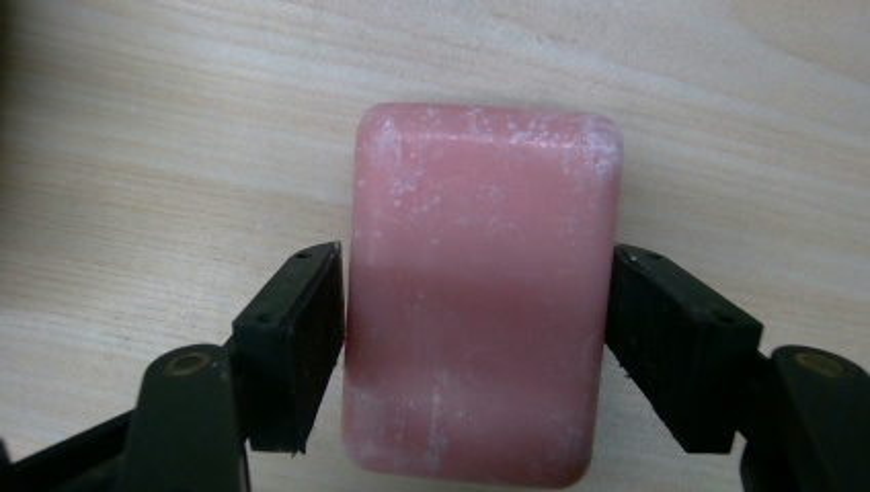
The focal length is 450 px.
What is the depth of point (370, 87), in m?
0.11
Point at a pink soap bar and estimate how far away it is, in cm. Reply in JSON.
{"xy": [487, 181], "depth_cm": 7.3}
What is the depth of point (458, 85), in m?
0.11
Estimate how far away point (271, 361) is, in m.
0.07
